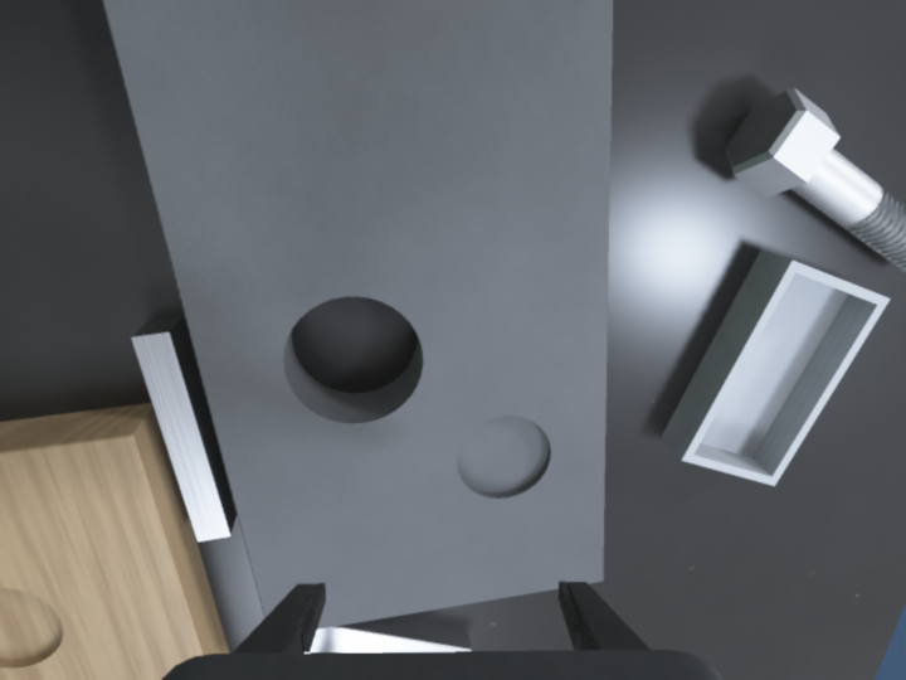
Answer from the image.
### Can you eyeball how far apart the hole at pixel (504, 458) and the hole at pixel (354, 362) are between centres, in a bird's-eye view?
Approx. 60 millimeters

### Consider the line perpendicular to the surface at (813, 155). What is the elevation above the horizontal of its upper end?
Approx. 90 degrees

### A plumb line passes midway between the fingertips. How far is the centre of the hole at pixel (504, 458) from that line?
Approx. 27 millimeters

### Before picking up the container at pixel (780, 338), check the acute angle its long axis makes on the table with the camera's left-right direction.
Approx. 70 degrees

